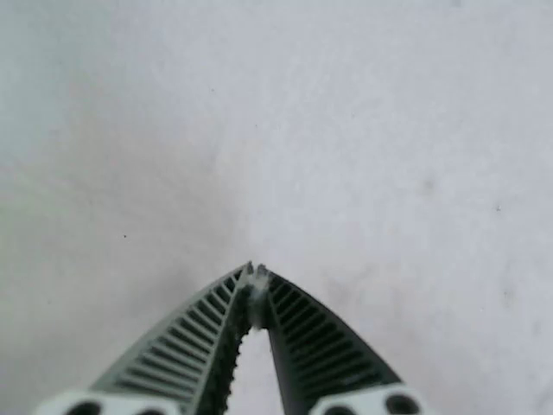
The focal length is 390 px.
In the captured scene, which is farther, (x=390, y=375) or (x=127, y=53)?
(x=127, y=53)

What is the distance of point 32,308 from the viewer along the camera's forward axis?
149mm

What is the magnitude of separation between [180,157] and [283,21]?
0.07m

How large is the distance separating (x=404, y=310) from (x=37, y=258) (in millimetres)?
143

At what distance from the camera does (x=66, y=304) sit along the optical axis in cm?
15.0

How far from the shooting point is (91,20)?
0.524 feet

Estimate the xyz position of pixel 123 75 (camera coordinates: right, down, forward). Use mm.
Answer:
(-61, -53, 158)

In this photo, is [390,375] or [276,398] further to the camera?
[276,398]

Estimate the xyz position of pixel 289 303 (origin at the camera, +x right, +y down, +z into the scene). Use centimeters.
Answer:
(0.4, 2.7, 11.0)

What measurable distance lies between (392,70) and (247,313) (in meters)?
0.11

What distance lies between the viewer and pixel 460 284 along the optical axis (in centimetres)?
15.4

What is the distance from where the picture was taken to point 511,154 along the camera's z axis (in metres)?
0.16

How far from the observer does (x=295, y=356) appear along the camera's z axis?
0.09 m

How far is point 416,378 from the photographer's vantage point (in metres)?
0.15

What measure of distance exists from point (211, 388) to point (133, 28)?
142 millimetres

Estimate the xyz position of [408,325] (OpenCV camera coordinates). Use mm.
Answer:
(51, 46, 152)

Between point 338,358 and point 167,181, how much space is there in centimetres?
9.8

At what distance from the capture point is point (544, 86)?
0.531 ft

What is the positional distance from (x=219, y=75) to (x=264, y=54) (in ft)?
0.07

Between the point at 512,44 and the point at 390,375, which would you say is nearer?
the point at 390,375

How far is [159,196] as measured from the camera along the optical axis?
0.506ft
